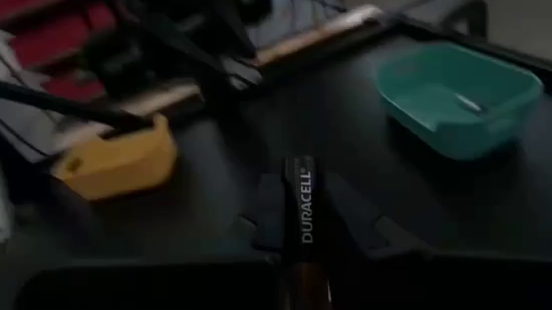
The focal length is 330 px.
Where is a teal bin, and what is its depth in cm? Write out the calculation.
Pixel: (460, 95)
Edge pixels: (385, 63), (518, 129)
Apparent size = sqrt((518 - 385)**2 + (129 - 63)**2) = 148 px
Real size ~ 16.1 cm
Depth = focal length * real size / apparent size = 330 * 16.1 / 148 = 35.9 cm
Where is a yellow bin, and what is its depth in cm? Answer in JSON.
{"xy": [118, 166], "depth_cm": 41.5}
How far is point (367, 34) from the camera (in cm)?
60.9
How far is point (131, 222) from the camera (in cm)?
41.4
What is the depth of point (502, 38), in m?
1.98
